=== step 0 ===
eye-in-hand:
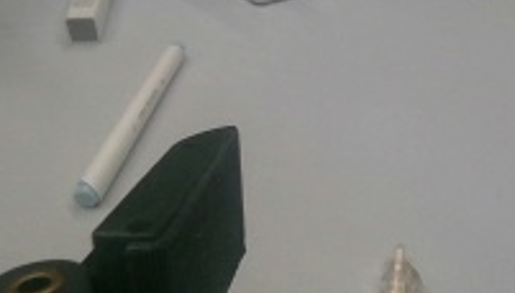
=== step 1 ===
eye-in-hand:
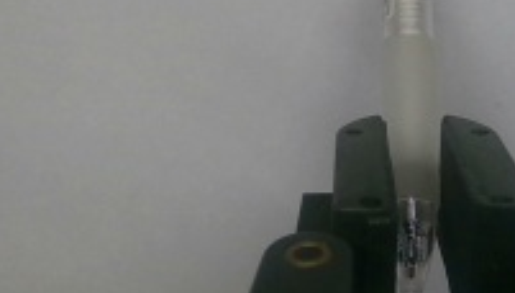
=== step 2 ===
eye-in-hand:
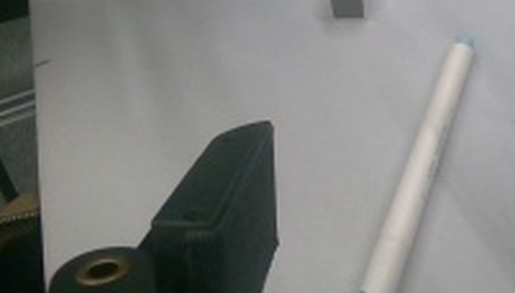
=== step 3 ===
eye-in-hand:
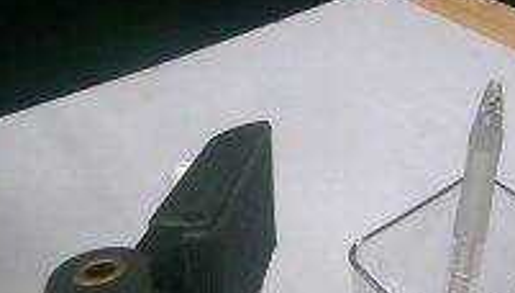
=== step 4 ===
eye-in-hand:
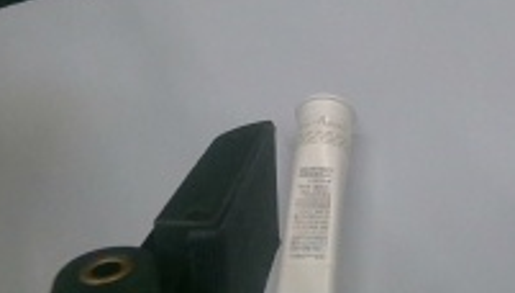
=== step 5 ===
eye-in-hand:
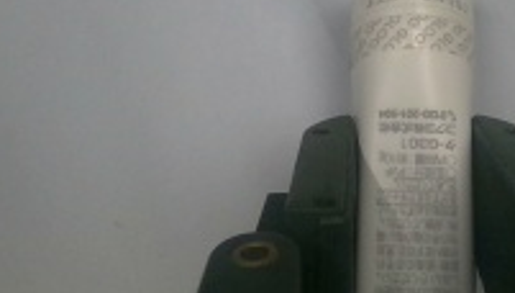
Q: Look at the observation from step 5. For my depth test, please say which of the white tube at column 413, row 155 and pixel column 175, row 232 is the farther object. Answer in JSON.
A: {"answer": "pixel column 175, row 232"}
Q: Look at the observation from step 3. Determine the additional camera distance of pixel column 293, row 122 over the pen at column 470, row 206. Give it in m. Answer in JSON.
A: {"answer_m": 0.227}
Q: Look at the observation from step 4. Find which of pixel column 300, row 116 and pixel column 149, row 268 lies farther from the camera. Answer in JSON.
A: {"answer": "pixel column 300, row 116"}
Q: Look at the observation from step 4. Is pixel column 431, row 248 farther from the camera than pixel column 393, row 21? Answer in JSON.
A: {"answer": false}
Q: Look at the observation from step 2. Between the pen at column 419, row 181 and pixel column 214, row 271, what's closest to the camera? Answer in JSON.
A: {"answer": "pixel column 214, row 271"}
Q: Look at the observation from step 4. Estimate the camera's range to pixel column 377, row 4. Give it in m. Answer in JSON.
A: {"answer_m": 0.312}
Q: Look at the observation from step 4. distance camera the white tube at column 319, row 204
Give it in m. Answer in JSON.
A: {"answer_m": 0.208}
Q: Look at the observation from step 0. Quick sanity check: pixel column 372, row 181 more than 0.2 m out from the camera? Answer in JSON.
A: {"answer": true}
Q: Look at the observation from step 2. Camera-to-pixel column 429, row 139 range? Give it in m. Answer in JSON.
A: {"answer_m": 0.228}
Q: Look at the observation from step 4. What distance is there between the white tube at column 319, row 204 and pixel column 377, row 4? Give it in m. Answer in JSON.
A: {"answer_m": 0.154}
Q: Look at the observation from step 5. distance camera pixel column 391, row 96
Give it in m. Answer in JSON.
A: {"answer_m": 0.095}
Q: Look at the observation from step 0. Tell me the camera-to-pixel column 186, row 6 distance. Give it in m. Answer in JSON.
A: {"answer_m": 0.451}
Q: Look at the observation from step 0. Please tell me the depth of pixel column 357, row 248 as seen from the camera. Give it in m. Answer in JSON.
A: {"answer_m": 0.246}
